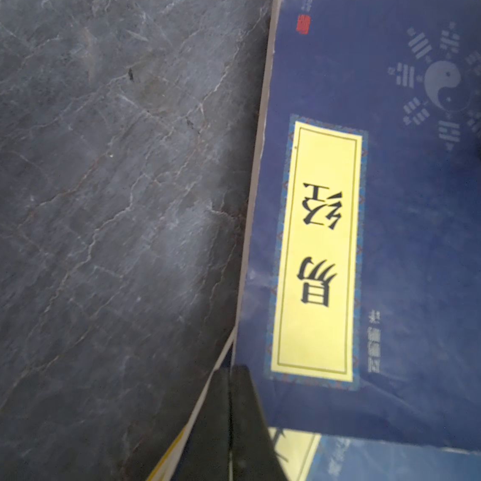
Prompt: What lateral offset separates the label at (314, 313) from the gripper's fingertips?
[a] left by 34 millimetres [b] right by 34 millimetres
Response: b

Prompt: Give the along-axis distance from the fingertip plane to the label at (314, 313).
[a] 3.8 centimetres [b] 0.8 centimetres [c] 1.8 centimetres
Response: c

